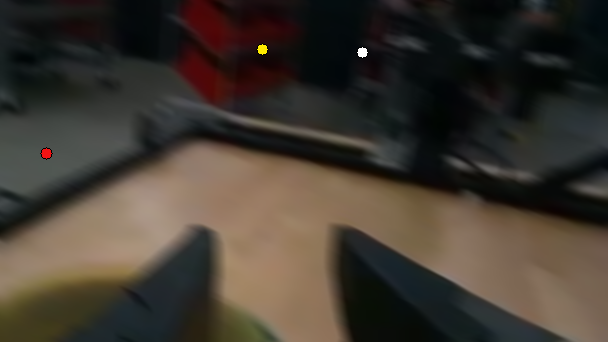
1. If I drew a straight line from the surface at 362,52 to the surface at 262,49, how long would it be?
1.58 metres.
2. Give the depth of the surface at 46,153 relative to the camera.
2.70 metres.
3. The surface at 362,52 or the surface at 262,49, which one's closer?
The surface at 262,49.
